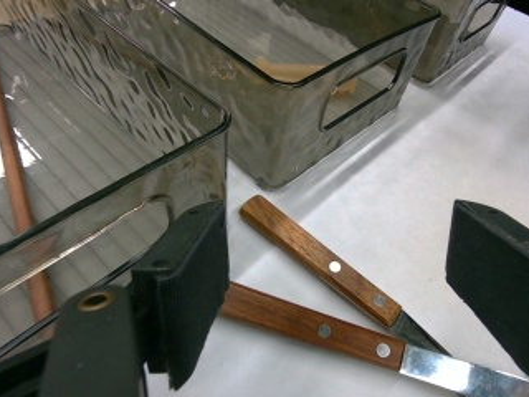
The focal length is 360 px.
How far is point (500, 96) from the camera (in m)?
0.332
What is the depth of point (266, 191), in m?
0.217
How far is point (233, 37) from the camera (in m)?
0.317
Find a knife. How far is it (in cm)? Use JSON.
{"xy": [252, 306], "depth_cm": 16.1}
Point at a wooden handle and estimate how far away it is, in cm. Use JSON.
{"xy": [263, 217], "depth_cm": 19.4}
